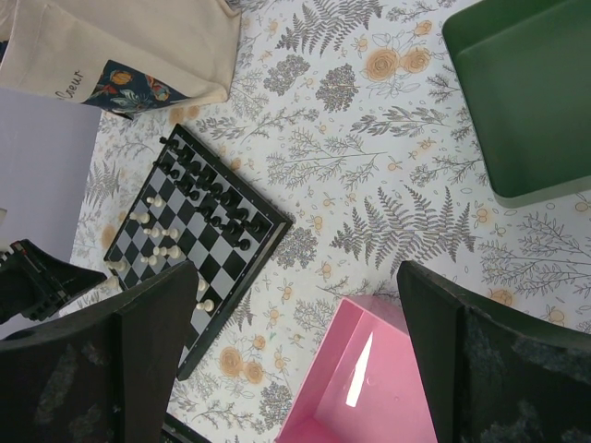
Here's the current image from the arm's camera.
If the robot picked up the green tray at column 520, row 53, it would carry it to the tiny black chessmen at column 196, row 212 by moving it to the left in the frame.
Along the image's vertical axis, the green tray at column 520, row 53 is displaced from the tiny black chessmen at column 196, row 212 in this direction: up.
